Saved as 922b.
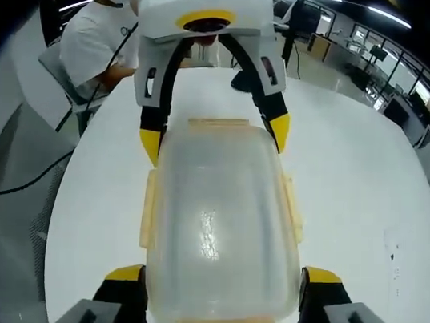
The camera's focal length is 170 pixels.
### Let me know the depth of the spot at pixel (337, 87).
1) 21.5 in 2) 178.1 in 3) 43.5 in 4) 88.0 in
4

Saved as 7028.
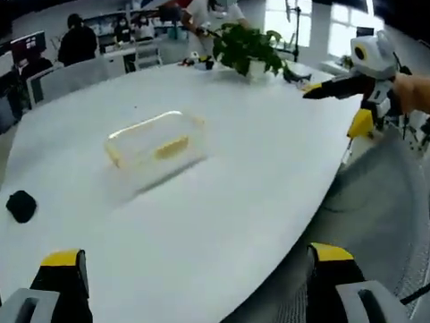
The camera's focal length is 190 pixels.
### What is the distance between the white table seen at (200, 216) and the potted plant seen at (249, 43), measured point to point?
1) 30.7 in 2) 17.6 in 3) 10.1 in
1

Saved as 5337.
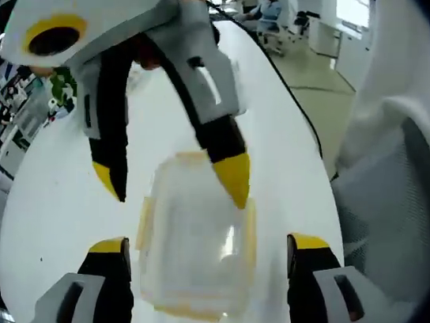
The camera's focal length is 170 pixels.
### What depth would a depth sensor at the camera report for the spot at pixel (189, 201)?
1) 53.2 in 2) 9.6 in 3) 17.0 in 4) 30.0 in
2

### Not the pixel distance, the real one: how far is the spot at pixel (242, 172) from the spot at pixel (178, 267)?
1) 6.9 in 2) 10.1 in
1

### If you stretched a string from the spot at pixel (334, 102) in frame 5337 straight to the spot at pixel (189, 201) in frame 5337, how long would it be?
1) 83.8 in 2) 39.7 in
1

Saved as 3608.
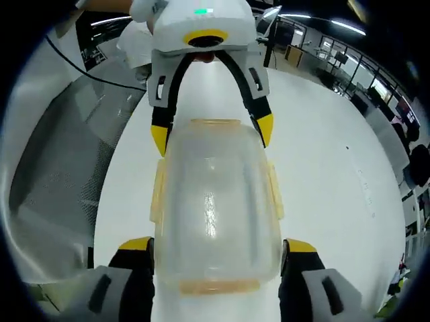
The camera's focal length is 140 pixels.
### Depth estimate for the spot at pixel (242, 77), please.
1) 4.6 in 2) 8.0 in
1

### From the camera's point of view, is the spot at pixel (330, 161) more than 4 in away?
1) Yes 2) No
1

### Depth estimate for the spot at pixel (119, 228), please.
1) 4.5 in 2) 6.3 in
2

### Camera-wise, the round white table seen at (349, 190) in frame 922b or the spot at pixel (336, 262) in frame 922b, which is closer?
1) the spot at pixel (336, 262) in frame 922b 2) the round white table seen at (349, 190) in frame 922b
1

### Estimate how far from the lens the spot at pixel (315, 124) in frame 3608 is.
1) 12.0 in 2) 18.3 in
1

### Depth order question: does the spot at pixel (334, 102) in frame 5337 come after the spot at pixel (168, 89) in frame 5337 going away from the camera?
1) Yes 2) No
1

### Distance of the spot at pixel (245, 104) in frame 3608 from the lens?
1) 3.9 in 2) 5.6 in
2

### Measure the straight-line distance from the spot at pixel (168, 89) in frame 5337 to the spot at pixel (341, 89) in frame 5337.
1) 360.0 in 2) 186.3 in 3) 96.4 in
3

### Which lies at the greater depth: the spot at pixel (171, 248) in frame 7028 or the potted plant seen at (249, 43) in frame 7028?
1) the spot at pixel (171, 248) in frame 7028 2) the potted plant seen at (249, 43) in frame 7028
2

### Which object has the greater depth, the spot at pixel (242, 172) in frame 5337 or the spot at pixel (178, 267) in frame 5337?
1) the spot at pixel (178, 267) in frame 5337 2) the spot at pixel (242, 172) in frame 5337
1

